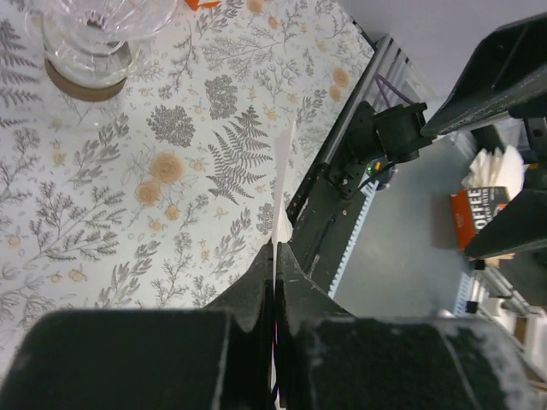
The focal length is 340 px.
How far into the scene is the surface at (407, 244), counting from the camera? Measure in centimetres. In camera coordinates, the surface at (407, 244) has a depth of 68.2 centimetres.
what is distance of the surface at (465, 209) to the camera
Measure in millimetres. In camera coordinates, the surface at (465, 209) has a depth of 744 millimetres.
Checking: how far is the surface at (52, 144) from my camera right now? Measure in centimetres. The distance from the camera to the surface at (52, 144) is 36.4 centimetres.
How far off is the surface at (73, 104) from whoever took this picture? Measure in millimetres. Along the camera's viewing axis, the surface at (73, 104) is 381 millimetres out.
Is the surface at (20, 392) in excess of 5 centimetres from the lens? No
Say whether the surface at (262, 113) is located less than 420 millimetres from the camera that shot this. No
